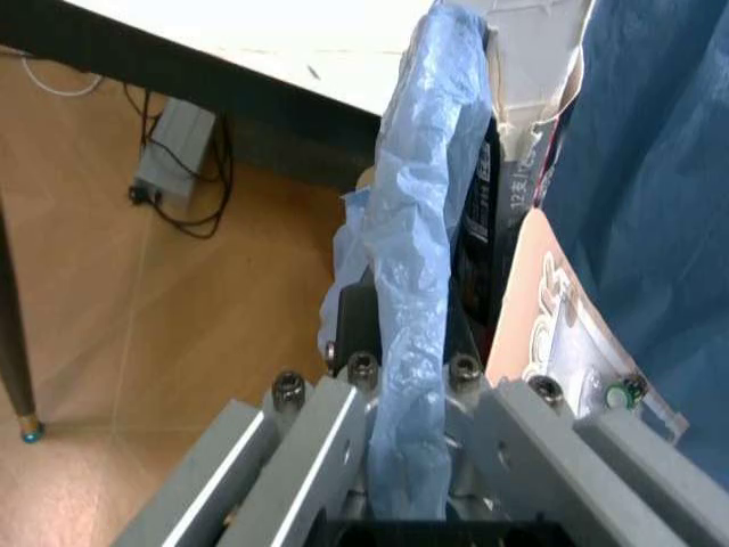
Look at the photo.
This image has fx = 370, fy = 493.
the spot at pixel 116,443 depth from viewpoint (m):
0.745
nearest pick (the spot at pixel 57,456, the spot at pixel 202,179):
spot at pixel 57,456
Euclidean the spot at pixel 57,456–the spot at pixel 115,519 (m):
0.144
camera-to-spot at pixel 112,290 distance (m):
0.846
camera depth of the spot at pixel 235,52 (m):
0.221
